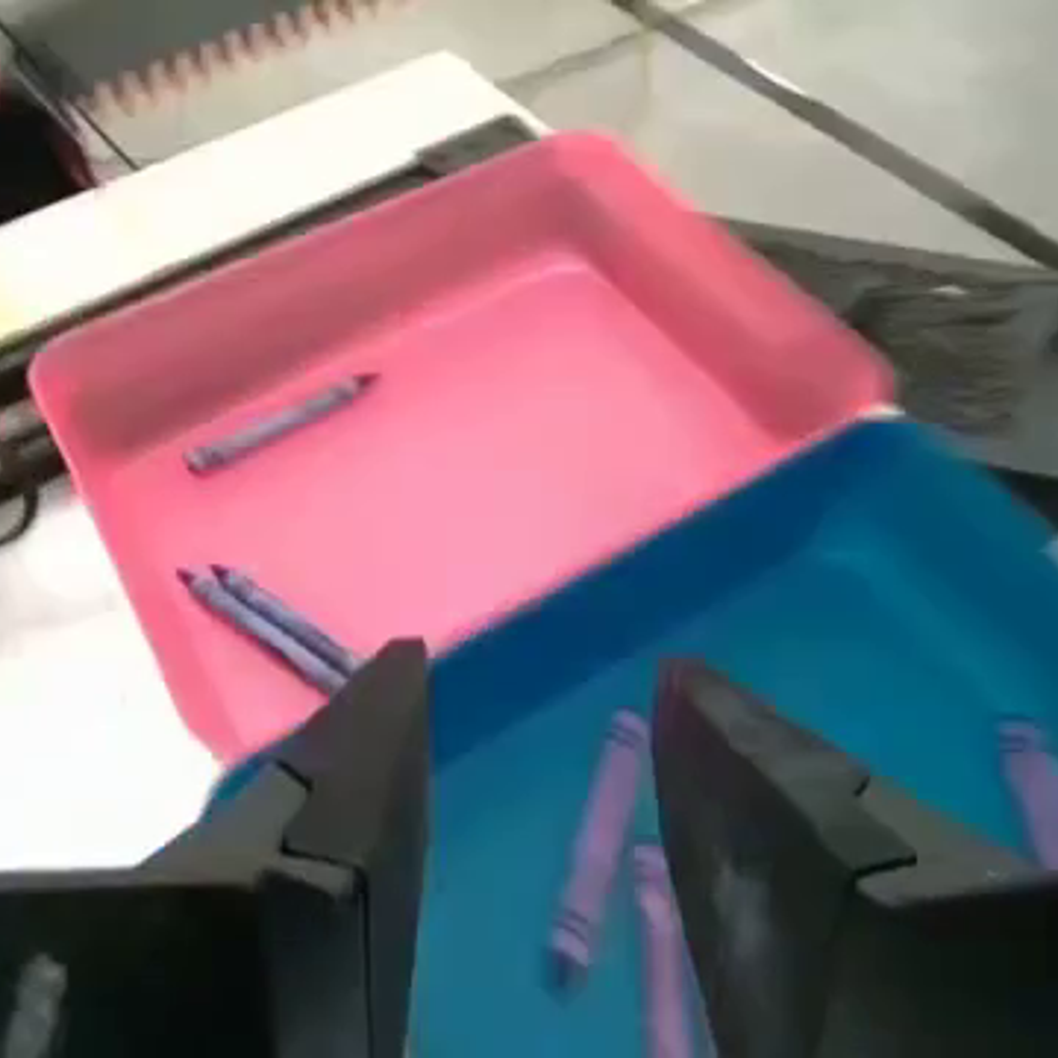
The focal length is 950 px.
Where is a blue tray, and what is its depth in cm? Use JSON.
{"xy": [862, 586], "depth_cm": 34.6}
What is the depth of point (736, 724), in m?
0.08
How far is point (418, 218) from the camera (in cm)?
39.9
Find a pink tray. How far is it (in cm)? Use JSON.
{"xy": [612, 368], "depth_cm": 41.0}
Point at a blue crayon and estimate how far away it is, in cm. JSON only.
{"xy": [242, 586], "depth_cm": 35.2}
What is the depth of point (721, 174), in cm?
184.8
